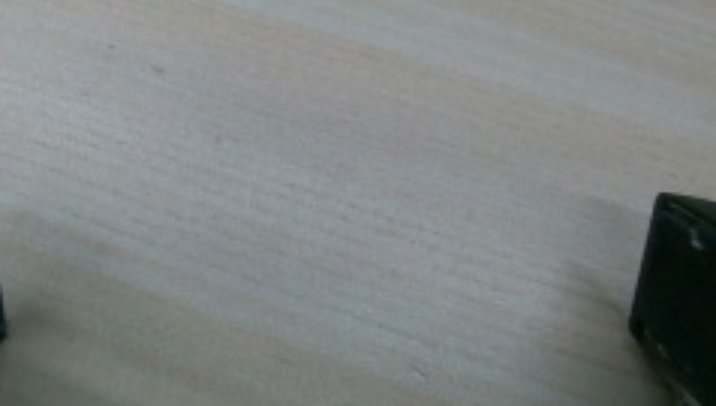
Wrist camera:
### Find the depth of the surface at x=365, y=266.
106 mm

### What's the range from the camera to the surface at x=185, y=254?
102 mm

### Guess how far the surface at x=521, y=157 is from the lens.
117 mm

### The surface at x=22, y=166 from the surface at x=681, y=314, distance?
98 mm

